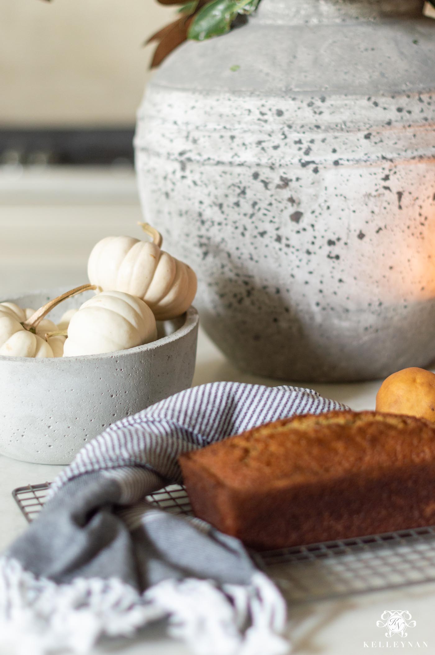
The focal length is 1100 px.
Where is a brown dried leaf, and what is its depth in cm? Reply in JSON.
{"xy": [171, 39], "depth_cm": 106.0}
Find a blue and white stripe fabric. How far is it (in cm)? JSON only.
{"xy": [190, 427], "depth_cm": 74.3}
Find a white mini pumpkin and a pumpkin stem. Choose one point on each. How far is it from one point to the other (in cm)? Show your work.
White mini pumpkin: at (144, 273), depth ≈ 83.9 cm
Pumpkin stem: at (52, 304), depth ≈ 81.7 cm
Difference across the image ≈ 7.1 cm
Depth difference = 83.9 - 81.7 = 2.2 cm
Straight-line distance = sqrt(difference across the image^2 + depth difference^2) = sqrt(7.1^2 + 2.2^2) = 7.4 cm
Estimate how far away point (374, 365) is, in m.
0.97
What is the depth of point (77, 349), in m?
0.79
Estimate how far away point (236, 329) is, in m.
0.98
